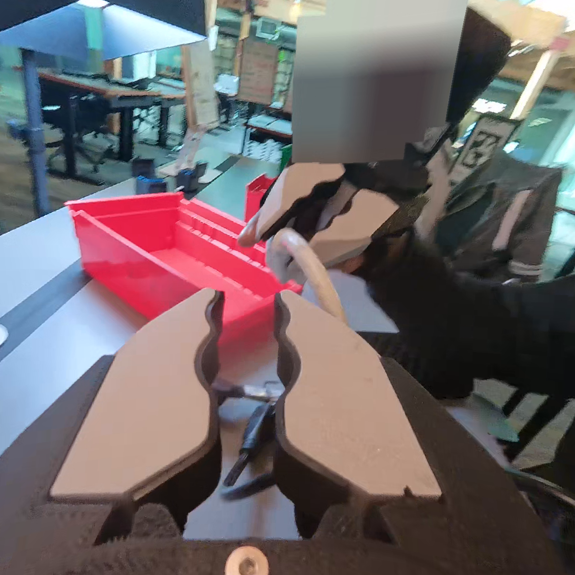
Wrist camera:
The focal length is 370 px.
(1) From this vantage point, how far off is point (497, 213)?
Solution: 45.4 in.
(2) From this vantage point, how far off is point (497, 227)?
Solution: 44.8 in.
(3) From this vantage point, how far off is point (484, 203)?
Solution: 48.9 in.
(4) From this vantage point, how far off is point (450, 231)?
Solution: 51.1 in.
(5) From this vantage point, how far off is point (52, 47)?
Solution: 23.1 in.
